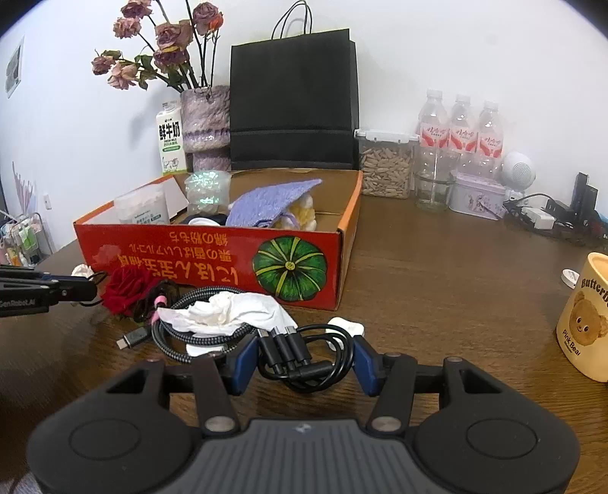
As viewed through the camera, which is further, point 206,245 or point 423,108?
point 423,108

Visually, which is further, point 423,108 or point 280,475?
point 423,108

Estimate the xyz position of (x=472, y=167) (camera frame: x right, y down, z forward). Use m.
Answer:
(0.331, -0.212, 0.457)

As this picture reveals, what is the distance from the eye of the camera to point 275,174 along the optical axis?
15.97 inches

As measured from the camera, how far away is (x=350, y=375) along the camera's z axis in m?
0.172

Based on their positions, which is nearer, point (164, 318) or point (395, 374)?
point (395, 374)

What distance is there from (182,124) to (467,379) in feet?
2.237

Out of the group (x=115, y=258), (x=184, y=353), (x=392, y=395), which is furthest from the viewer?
(x=115, y=258)

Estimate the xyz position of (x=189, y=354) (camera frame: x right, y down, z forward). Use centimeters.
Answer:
(-7.9, 5.5, 17.7)

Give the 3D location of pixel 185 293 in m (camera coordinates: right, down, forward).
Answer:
(-0.111, 0.018, 0.246)

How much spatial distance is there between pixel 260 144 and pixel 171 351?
0.466 metres

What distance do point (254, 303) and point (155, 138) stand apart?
0.775m

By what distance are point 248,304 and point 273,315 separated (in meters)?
0.023

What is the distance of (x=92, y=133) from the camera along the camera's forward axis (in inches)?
29.24

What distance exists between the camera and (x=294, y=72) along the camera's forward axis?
0.428 m

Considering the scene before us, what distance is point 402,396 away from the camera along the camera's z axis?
0.069 m

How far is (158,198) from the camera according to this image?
1.011 feet

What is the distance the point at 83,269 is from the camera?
26.7cm

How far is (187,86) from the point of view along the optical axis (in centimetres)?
51.6

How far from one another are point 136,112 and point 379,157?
29.71 inches

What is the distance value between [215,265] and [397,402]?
0.198 metres

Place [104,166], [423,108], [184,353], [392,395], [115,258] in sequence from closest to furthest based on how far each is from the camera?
[392,395] → [184,353] → [115,258] → [423,108] → [104,166]

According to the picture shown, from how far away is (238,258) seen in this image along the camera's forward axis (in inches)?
8.73
